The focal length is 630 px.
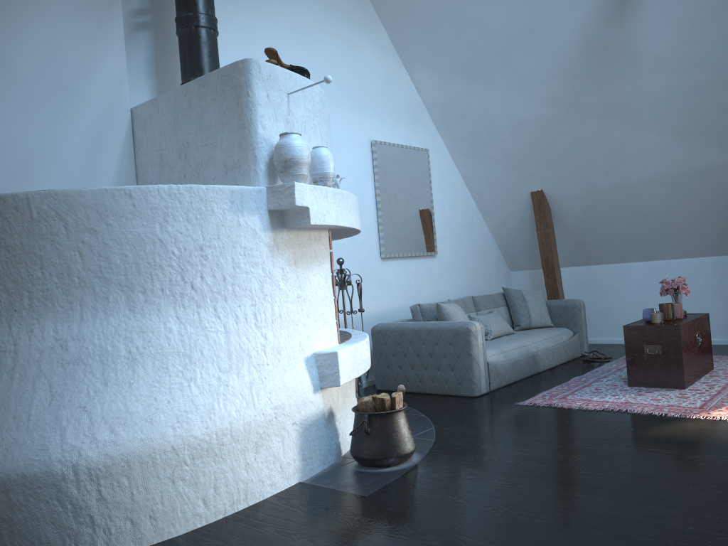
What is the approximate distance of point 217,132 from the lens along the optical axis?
3.61 metres

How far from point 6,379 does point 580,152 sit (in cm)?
571

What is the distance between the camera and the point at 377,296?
20.5ft

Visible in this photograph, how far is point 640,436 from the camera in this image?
12.0 ft

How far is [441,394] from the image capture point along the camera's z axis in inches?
209

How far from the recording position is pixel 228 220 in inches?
128

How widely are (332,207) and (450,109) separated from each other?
3801 millimetres

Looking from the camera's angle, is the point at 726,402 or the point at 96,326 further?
the point at 726,402

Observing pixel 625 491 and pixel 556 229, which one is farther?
pixel 556 229

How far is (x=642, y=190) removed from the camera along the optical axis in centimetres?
661

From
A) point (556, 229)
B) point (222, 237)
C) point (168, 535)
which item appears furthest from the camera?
point (556, 229)

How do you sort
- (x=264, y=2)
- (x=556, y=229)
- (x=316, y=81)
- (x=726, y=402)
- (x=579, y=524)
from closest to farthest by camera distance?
(x=579, y=524)
(x=726, y=402)
(x=264, y=2)
(x=316, y=81)
(x=556, y=229)

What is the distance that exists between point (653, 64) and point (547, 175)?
167cm

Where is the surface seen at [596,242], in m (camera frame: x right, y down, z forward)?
(2.72, -0.35, 7.38)

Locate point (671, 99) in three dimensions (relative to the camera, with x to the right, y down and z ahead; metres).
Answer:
(2.83, -1.60, 5.80)

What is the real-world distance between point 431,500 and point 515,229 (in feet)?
17.6

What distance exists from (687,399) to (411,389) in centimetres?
215

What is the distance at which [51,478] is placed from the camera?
99.3 inches

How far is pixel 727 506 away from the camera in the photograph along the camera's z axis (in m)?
2.58

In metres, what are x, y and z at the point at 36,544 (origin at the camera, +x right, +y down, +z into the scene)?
(-1.30, 1.08, 2.51)

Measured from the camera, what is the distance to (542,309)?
6.78 metres

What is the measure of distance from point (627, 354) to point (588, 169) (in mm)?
2448

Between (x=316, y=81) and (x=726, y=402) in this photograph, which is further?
(x=316, y=81)
